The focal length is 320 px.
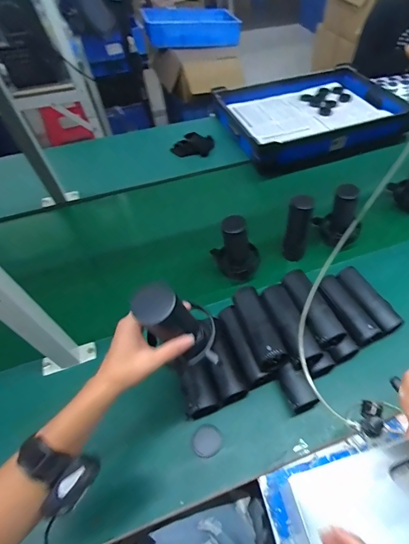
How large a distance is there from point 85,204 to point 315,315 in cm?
81.1

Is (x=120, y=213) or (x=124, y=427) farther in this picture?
(x=120, y=213)

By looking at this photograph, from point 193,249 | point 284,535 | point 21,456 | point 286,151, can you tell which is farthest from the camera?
point 286,151

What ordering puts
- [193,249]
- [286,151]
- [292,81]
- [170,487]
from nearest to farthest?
1. [170,487]
2. [193,249]
3. [286,151]
4. [292,81]

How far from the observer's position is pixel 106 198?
3.479ft

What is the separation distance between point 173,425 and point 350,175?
919mm

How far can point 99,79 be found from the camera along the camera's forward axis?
2144 mm

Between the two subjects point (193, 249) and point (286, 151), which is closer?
point (193, 249)

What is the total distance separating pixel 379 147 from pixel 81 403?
1221 mm

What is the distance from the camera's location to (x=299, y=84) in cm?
146.5

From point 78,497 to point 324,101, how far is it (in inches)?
57.11

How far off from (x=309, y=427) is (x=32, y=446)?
0.41 metres

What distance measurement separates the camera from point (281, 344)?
55.6cm

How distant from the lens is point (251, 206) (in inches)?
37.89

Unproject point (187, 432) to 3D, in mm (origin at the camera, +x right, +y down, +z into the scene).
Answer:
(-26, 284, 569)

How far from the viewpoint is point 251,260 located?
0.75m

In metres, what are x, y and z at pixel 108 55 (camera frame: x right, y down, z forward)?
(-0.613, -1.437, 2.262)

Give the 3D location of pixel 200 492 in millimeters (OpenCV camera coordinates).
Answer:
(-4, 357, 513)

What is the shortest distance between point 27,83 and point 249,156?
1.28 m

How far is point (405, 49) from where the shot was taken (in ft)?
4.42

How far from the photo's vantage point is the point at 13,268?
115.5 cm

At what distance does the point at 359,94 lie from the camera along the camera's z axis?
128.0 cm
